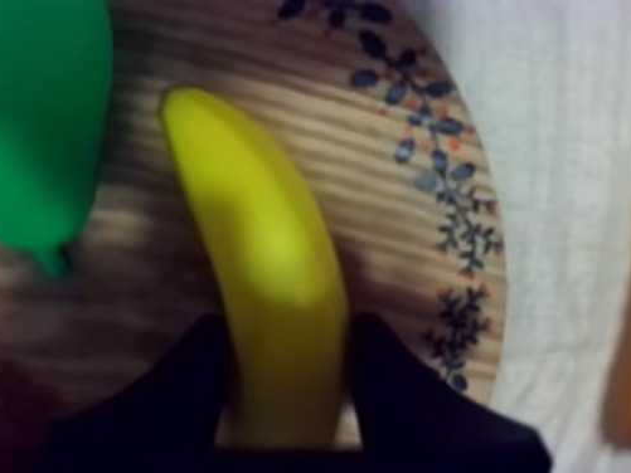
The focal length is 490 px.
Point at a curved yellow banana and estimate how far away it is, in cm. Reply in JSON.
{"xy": [255, 209], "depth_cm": 11.1}
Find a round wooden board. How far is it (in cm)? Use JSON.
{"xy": [34, 344], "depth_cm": 12.9}
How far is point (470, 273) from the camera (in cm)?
14.1
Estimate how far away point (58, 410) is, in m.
0.135
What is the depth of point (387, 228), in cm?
13.4
